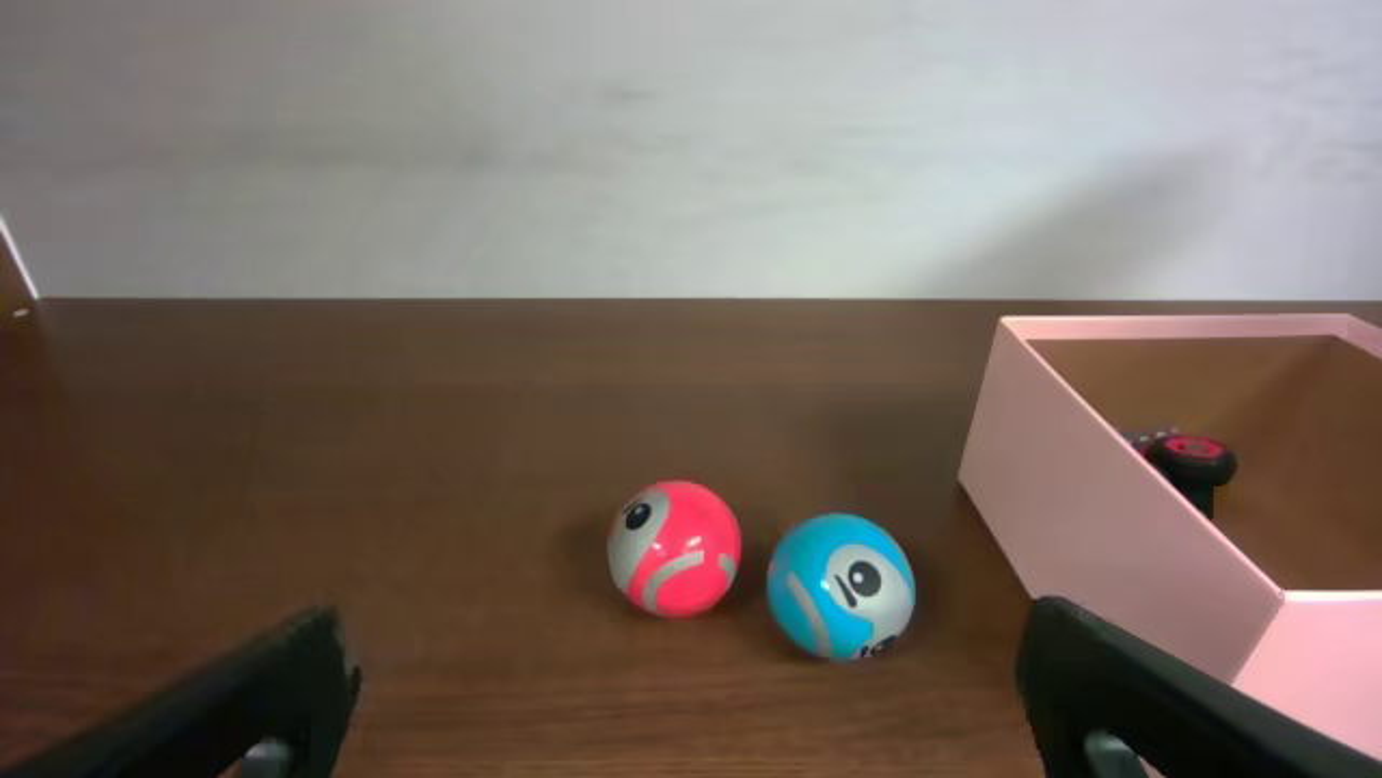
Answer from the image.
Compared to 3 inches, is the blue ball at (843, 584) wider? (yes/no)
no
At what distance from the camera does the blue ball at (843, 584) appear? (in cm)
26.8 centimetres
